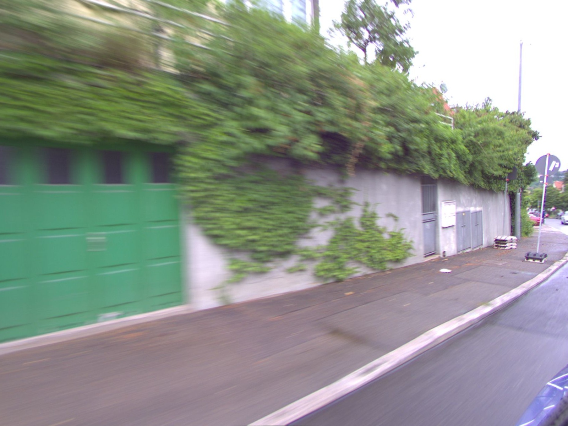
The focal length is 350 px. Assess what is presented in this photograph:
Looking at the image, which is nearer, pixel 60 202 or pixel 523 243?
pixel 60 202

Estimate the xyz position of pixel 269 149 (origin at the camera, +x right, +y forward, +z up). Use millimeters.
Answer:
(-202, 5052, 879)

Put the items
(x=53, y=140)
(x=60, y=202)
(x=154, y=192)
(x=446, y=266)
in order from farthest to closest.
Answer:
(x=446, y=266)
(x=154, y=192)
(x=60, y=202)
(x=53, y=140)

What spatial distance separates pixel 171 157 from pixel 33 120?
64.2 inches

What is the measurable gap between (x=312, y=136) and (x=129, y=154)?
2.56 metres

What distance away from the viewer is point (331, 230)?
21.7 ft

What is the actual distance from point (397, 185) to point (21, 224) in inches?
281

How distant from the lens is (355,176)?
23.5 feet

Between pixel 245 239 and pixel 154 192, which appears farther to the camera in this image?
pixel 245 239

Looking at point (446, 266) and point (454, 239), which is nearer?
point (446, 266)

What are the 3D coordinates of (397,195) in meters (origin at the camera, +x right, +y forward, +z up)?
(2.63, 8.28, 0.40)

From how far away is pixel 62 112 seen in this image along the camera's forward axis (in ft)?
11.9

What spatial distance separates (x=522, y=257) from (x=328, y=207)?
7.38 m

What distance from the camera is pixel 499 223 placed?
14.6 meters

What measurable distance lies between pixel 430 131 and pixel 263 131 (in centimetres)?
480

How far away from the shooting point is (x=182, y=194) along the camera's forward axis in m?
4.70

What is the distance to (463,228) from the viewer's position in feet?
36.9

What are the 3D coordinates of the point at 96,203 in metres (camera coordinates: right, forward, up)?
(-2.27, 4.21, 0.11)

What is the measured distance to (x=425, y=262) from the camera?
8.92 meters

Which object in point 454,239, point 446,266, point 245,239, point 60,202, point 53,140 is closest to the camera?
point 53,140

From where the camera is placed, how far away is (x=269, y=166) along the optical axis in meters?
5.58

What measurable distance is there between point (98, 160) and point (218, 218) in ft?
5.38

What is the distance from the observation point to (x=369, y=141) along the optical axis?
633 cm
